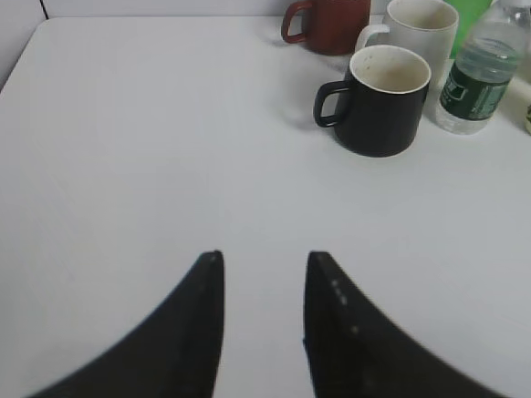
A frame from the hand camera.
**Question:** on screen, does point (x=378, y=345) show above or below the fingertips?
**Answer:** Below

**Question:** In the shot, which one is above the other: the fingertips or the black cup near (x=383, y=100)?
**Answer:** The black cup near (x=383, y=100)

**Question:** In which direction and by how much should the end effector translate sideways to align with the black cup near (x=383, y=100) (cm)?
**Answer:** Right: 12.0 cm

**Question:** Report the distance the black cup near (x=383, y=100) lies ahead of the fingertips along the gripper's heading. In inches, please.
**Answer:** 12.7 in

